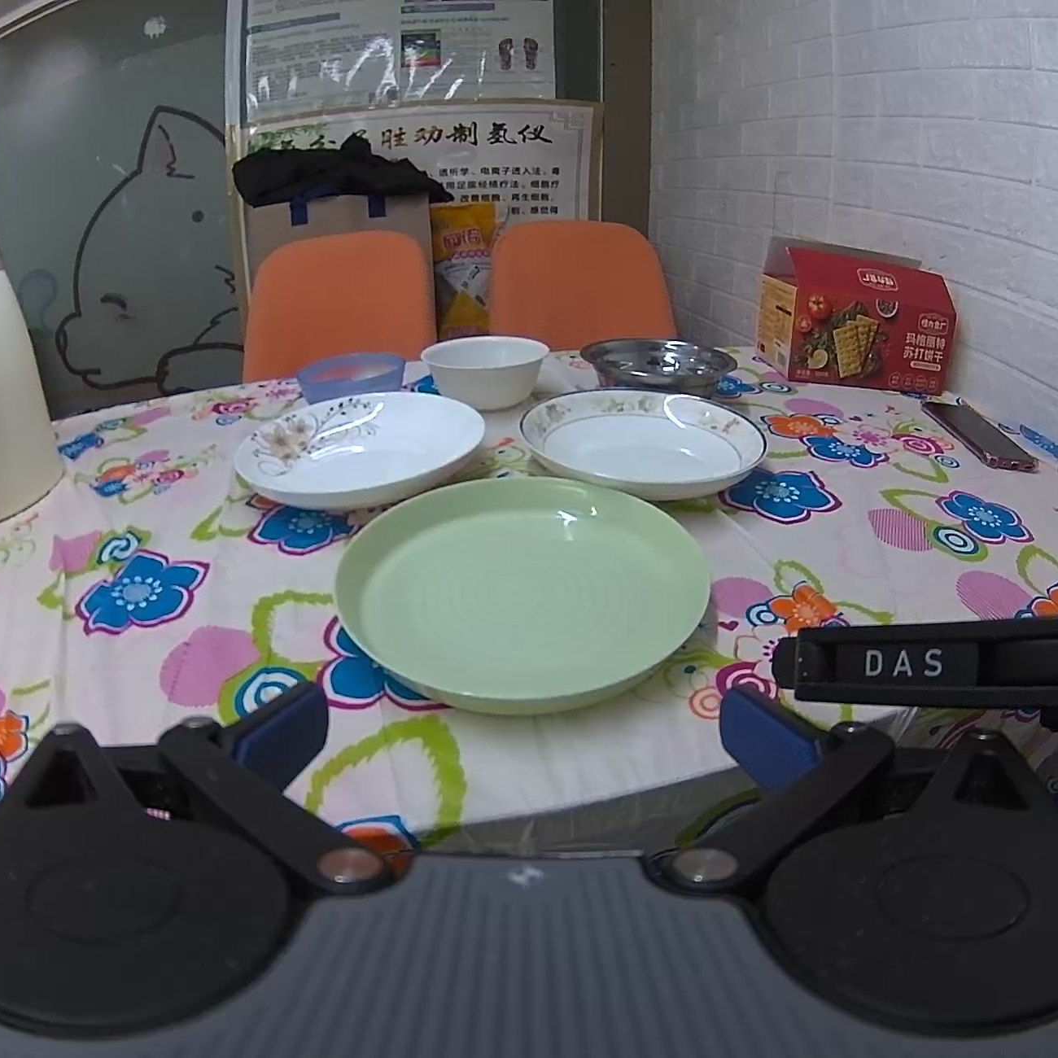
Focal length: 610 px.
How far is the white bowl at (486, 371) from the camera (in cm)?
52.0
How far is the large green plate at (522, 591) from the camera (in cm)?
28.6
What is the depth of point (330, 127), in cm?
118.1
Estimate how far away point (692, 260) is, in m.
1.263
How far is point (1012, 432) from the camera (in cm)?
51.4
